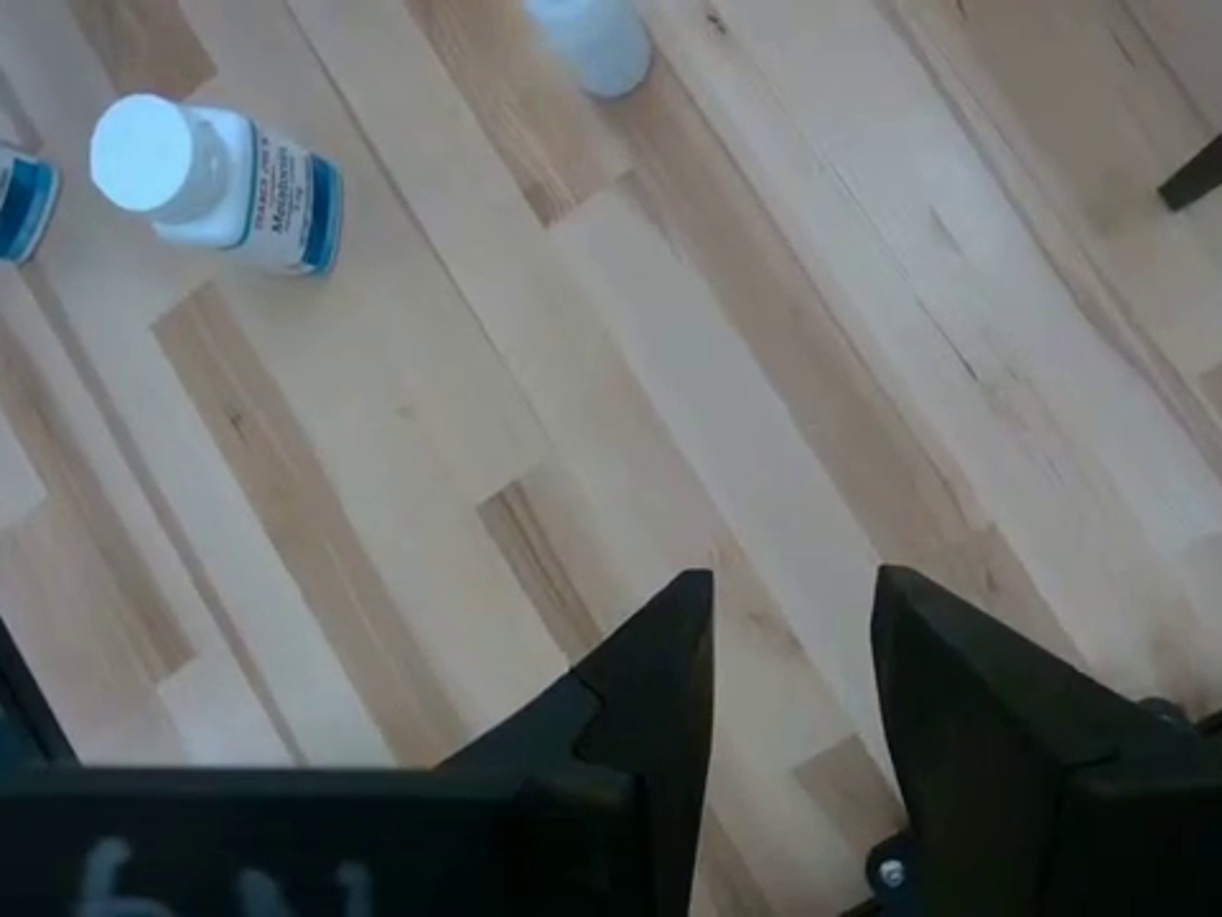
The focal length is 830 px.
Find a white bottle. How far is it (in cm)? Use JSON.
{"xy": [235, 192], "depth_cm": 29.2}
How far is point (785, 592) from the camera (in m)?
0.324
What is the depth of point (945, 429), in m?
0.313
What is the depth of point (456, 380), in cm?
34.4
